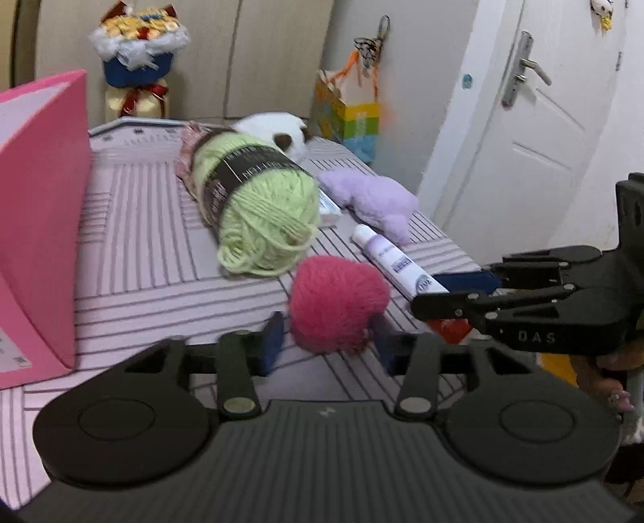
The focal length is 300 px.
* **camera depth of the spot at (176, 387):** 6.0 cm
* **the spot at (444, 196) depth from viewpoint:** 73.2 cm
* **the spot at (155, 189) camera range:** 25.6 cm
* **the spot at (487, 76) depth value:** 53.7 cm
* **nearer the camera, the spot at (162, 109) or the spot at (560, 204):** The spot at (162, 109)
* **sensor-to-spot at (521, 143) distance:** 70.4 cm
